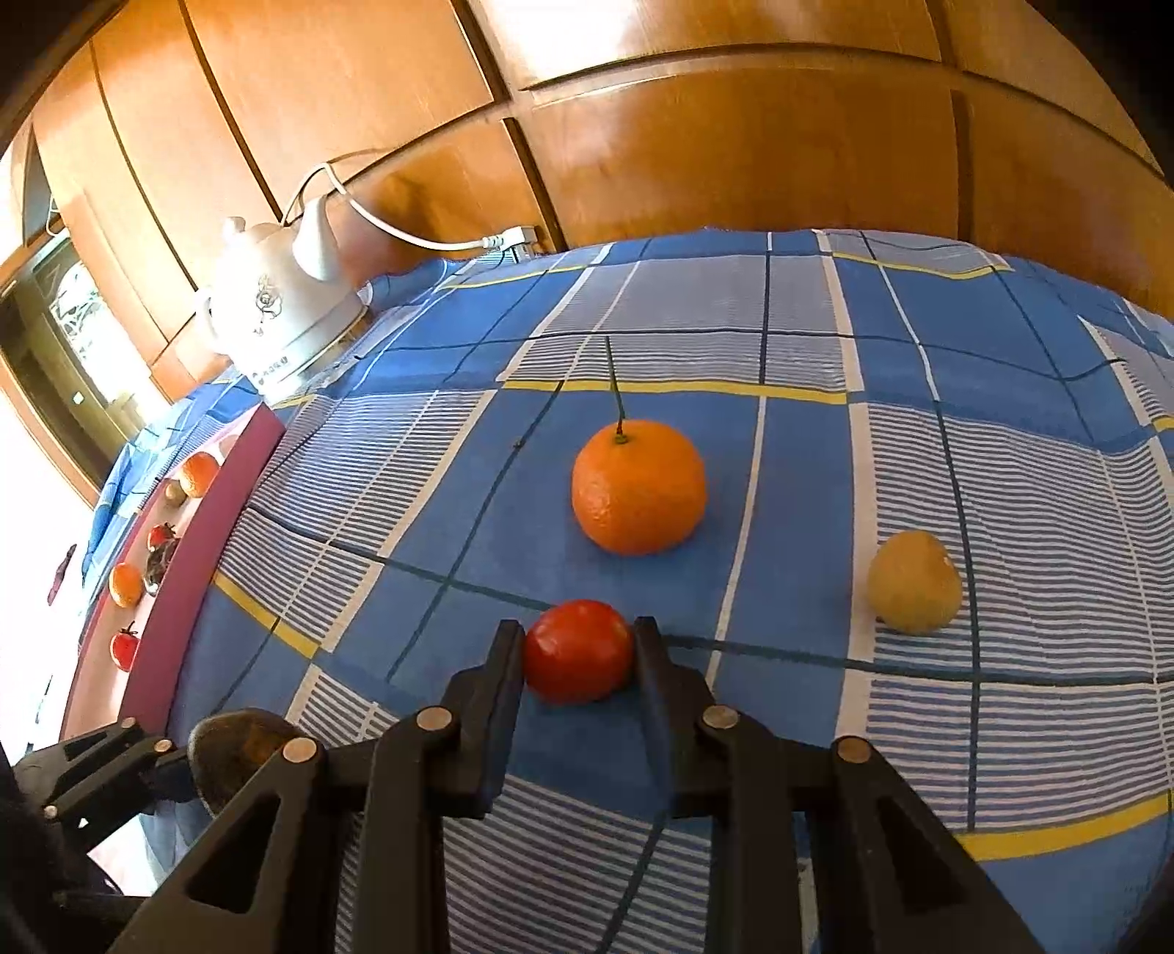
> Compared to 1.2 cm, is the small red tomato wider? Return a boolean.
True
> Please tell me the depth of the small red tomato as seen from the camera. In cm, please. Leave out the unit.
10.2
